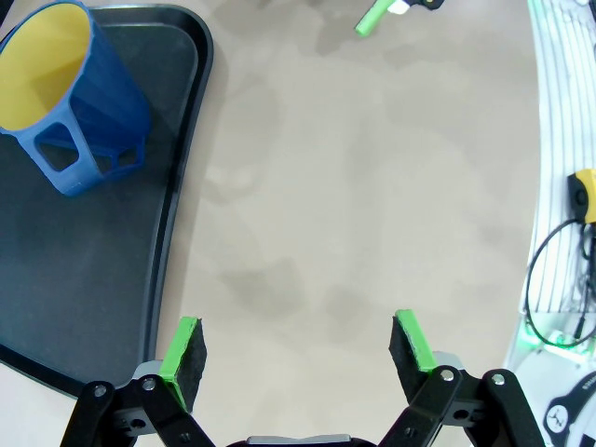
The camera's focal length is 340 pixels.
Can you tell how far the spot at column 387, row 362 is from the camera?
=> 25.3 cm.
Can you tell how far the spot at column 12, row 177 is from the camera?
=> 22.9 cm.
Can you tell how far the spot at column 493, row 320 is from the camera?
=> 25.9 cm.
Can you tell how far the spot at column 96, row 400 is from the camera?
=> 8.4 cm.
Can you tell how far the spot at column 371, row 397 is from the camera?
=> 25.2 cm.
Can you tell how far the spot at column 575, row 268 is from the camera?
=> 41.4 cm.
